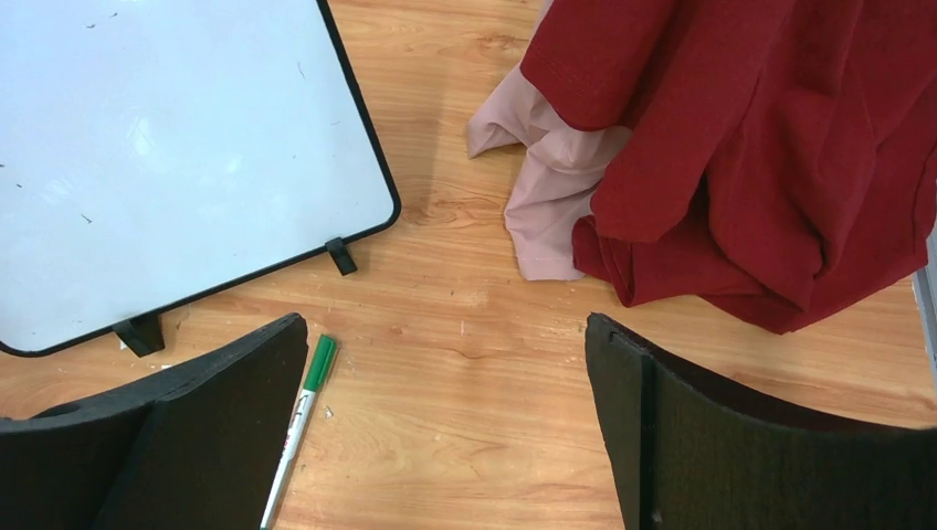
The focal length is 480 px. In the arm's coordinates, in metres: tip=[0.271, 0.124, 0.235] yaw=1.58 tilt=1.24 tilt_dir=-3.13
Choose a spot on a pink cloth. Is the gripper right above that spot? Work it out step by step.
Pink cloth: pixel (570, 154)
Going straight down, the gripper lands at: (458, 397)
Offset right in the picture ≈ 0.073 m
Offset up in the picture ≈ 0.142 m
Picture right, in the arm's axes = (cos(yaw), sin(yaw)) = (cos(1.58), sin(1.58)) = (-0.009, 1.000)
Picture up, in the arm's axes = (-sin(yaw), cos(yaw)) = (-1.000, -0.009)
Move = offset right · picture right + offset up · picture up = 0.073 · (-0.009, 1.000) + 0.142 · (-1.000, -0.009) = (-0.143, 0.072) m
New position = tip + move = (0.271, 0.124) + (-0.143, 0.072) = (0.128, 0.196) m
Distance to move = √((-0.143)² + 0.072²) = 0.160 m
Lined up (within 0.02 m)? 0.160 ≥ 0.02, so no
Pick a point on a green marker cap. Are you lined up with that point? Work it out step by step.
Green marker cap: pixel (323, 356)
Going straight down, the gripper lands at: (458, 397)
Offset right in the picture ≈ -0.101 m
Offset up in the picture ≈ 0.027 m
Picture right, in the arm's axes = (cos(yaw), sin(yaw)) = (cos(1.58), sin(1.58)) = (-0.009, 1.000)
Picture up, in the arm's axes = (-sin(yaw), cos(yaw)) = (-1.000, -0.009)
Move = offset right · picture right + offset up · picture up = -0.101 · (-0.009, 1.000) + 0.027 · (-1.000, -0.009) = (-0.026, -0.101) m
New position = tip + move = (0.271, 0.124) + (-0.026, -0.101) = (0.245, 0.023) m
Distance to move = √((-0.026)² + (-0.101)²) = 0.104 m
Lined up (within 0.02 m)? 0.104 ≥ 0.02, so no
